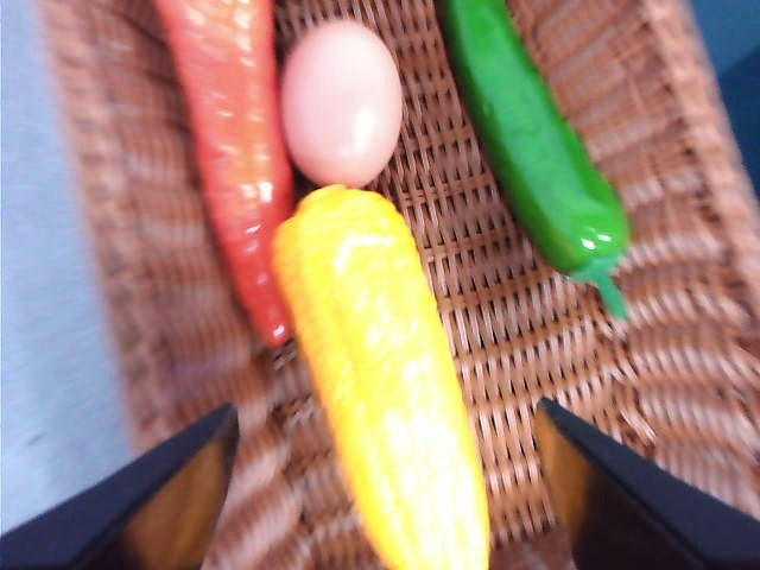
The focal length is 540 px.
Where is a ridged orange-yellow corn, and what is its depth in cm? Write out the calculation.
Location: (371, 335)
Endpoints: (323, 405), (452, 362)
Size in pixels = sqrt((452 - 323)**2 + (405 - 362)**2) = 136 px
Physical size ~ 4.4 cm
Depth = focal length * physical size / size in pixels = 540 * 4.4 / 136 = 17.5 cm
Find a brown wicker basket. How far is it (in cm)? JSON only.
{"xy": [666, 379], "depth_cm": 20.0}
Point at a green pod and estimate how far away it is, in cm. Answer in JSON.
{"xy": [561, 196], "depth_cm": 19.0}
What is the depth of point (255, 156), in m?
0.184
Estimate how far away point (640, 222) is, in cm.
19.7
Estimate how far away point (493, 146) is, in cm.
20.8
